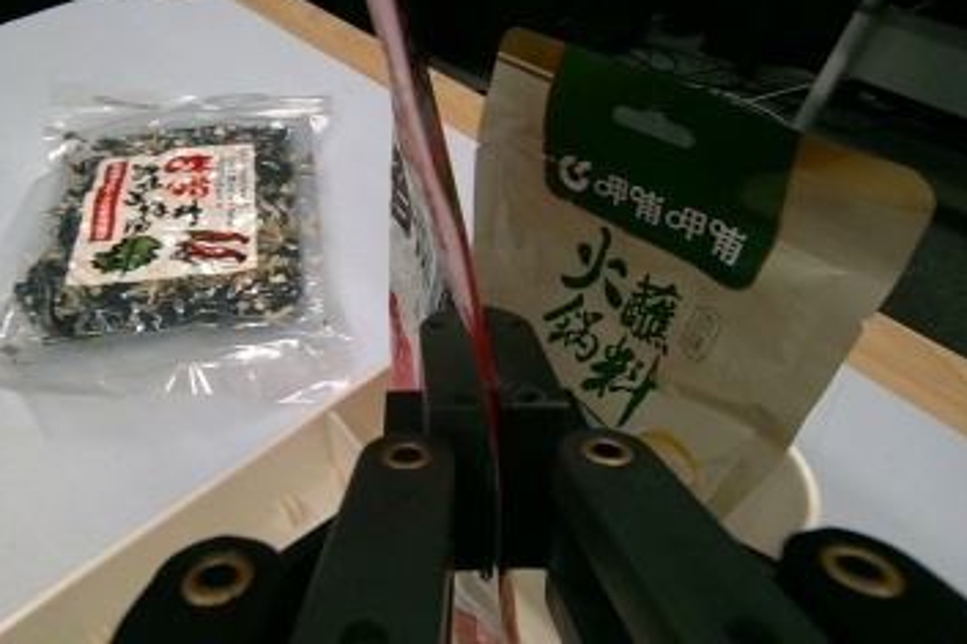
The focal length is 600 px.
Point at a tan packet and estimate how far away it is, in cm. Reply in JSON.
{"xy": [675, 248], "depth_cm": 16.7}
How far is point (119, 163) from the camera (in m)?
0.383
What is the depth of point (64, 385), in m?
0.294
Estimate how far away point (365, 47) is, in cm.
53.7
